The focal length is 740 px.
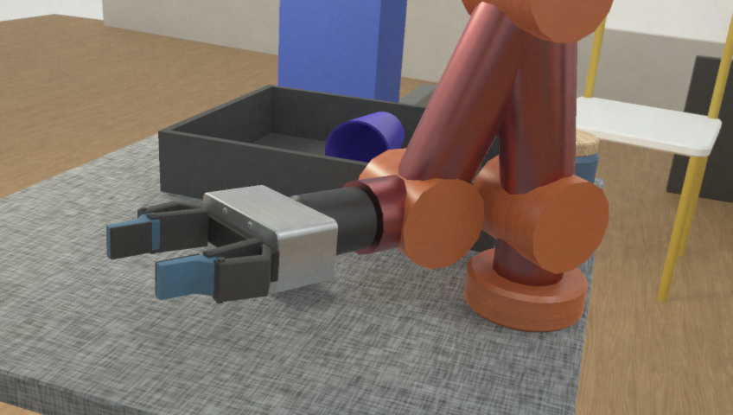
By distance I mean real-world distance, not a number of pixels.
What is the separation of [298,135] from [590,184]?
23.90 inches

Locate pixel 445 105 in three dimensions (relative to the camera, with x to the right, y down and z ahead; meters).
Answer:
(0.063, -0.082, 0.593)

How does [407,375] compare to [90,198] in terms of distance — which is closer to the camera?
[407,375]

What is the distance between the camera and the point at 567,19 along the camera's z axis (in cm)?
53.4

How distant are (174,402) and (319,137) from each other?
65.6 cm

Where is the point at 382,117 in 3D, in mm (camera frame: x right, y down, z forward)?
(21, -118, 971)

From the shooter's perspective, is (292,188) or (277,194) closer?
(277,194)

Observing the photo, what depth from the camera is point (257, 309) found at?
645mm

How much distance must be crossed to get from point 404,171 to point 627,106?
190.0cm

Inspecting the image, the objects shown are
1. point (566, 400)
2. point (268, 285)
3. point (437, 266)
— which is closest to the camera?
point (268, 285)

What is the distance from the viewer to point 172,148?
86.6cm

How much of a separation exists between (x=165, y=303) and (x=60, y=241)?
6.86 inches

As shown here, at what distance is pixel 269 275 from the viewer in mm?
489

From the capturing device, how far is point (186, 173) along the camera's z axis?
87.2 cm

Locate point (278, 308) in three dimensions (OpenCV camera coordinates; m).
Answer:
(-0.077, 0.088, 0.649)

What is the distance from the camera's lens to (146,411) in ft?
1.660

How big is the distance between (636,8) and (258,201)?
2.040m

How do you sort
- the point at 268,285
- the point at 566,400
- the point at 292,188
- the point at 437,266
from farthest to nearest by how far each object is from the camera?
1. the point at 292,188
2. the point at 437,266
3. the point at 566,400
4. the point at 268,285

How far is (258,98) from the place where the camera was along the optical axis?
1.081m

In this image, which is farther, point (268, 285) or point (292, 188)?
point (292, 188)

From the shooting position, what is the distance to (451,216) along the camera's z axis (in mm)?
628

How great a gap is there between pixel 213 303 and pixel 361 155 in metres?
0.412

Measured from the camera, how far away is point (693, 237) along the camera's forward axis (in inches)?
101.71
